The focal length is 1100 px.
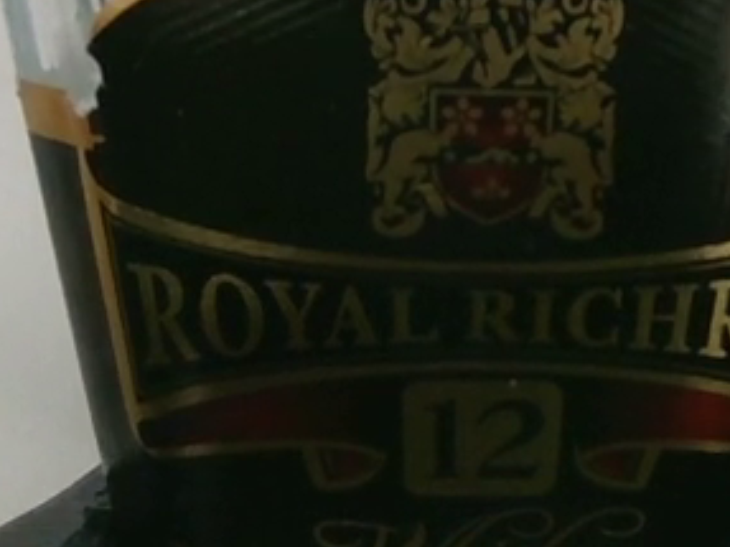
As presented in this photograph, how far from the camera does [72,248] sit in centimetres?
8.3

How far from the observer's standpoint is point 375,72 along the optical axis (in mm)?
70

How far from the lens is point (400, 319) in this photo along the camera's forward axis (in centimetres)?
7.9

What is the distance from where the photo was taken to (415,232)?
0.07 m

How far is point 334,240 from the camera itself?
0.250 feet

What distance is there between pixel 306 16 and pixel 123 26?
0.039 ft

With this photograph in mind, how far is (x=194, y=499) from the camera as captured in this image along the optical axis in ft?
0.30

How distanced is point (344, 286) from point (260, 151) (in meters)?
0.01

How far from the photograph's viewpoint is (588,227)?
7.4cm

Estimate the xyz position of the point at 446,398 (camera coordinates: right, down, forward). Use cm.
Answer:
(0.6, 0.9, 8.2)

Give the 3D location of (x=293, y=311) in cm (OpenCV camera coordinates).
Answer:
(-0.5, 0.3, 7.9)

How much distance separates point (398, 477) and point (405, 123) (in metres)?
0.03

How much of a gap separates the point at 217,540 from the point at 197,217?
0.03 metres

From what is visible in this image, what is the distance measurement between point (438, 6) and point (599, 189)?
0.053 feet

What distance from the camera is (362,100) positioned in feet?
0.23

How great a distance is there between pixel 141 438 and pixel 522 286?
0.03 metres

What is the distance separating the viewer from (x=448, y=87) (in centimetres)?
7.0

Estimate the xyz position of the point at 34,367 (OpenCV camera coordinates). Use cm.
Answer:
(-6.4, 1.9, 22.4)
